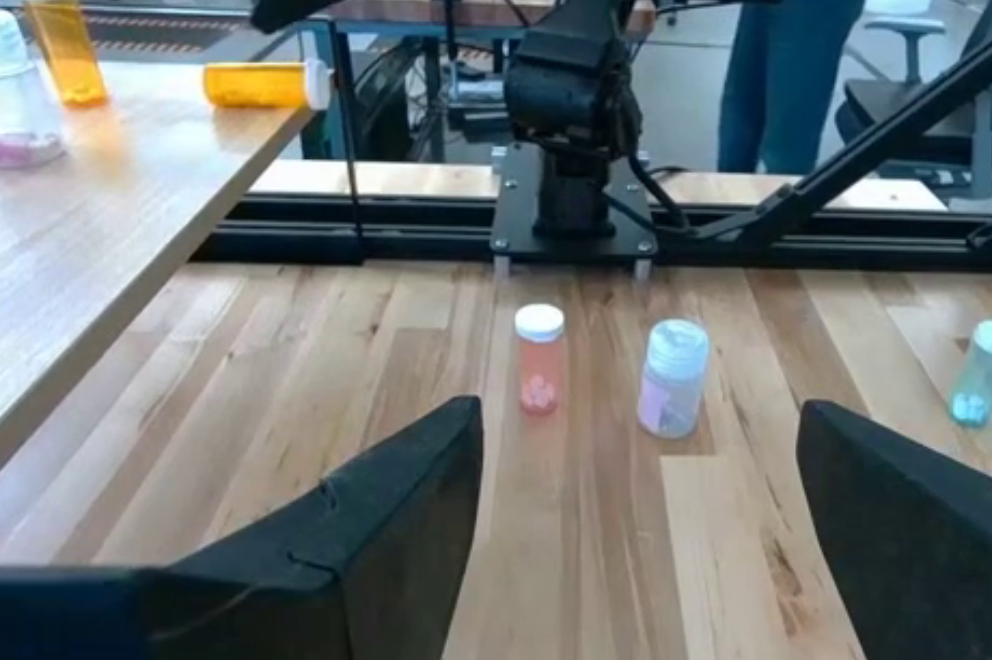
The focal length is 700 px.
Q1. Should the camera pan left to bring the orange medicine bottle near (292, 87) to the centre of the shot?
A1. yes

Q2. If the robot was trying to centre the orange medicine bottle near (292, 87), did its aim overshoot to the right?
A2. yes

